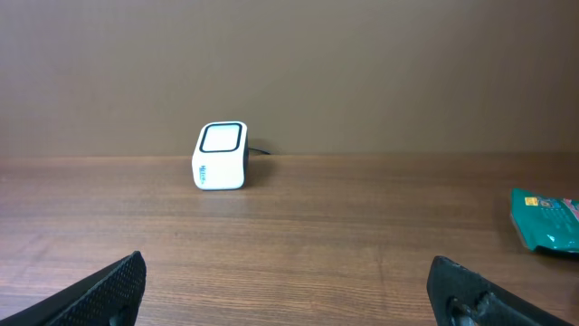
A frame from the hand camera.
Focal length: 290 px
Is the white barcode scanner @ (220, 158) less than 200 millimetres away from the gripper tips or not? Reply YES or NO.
NO.
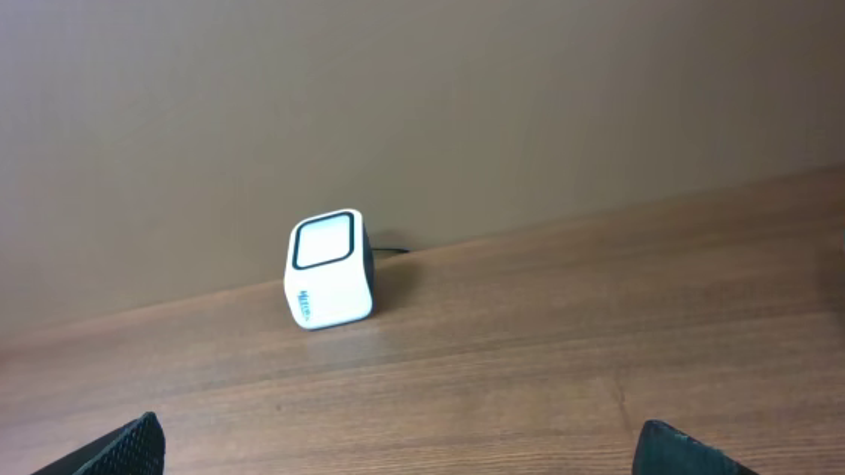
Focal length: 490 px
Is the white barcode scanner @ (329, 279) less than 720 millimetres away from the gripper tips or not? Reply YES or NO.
YES.
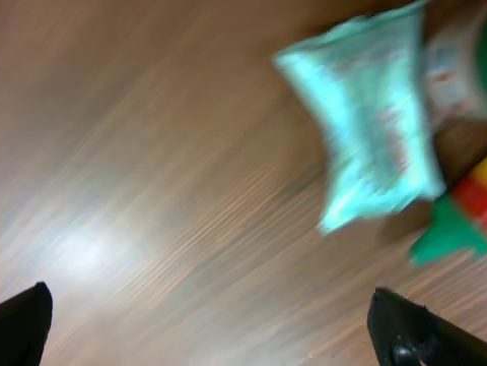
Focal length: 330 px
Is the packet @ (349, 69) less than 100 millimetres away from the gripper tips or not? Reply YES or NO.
NO.
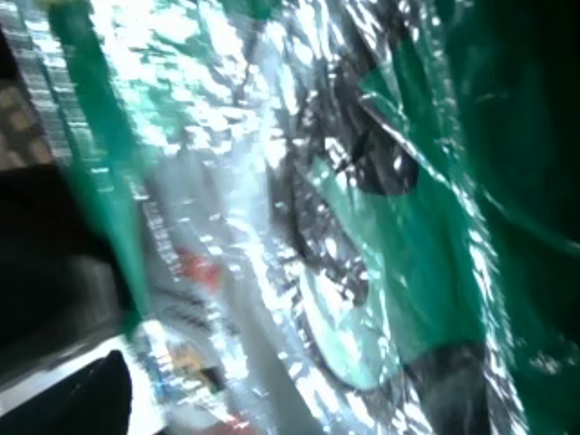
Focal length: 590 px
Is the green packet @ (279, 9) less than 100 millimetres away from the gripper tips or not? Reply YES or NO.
YES.
